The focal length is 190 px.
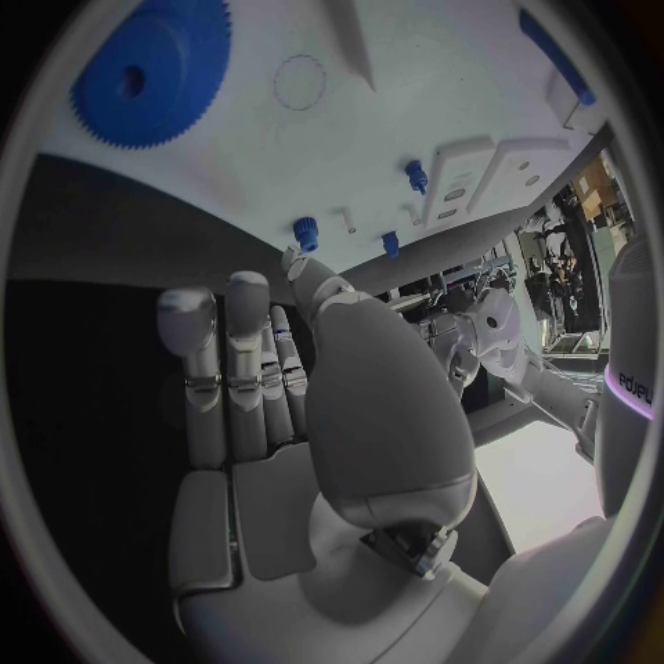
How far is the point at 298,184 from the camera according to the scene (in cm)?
11.0

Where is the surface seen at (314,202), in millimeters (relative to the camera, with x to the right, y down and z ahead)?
(-11, -82, 133)

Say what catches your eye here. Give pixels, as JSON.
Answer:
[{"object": "gear", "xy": [148, 67]}]

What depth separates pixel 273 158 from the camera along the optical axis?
85 mm

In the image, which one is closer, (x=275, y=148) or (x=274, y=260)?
(x=275, y=148)

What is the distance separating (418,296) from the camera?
1537 mm

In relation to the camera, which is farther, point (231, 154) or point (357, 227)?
point (357, 227)

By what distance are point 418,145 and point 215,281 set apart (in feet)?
0.774

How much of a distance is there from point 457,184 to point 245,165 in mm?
175

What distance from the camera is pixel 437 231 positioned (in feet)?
0.789

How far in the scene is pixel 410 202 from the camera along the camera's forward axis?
6.39 inches

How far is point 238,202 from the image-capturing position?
4.14 inches

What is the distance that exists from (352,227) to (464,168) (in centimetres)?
10.7

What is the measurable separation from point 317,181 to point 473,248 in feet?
1.611

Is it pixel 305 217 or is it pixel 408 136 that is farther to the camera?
pixel 305 217

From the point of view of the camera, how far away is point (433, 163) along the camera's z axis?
11.1 centimetres

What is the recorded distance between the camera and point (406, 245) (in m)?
0.287

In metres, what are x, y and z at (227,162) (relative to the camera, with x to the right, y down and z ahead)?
(-0.054, -0.073, 0.075)
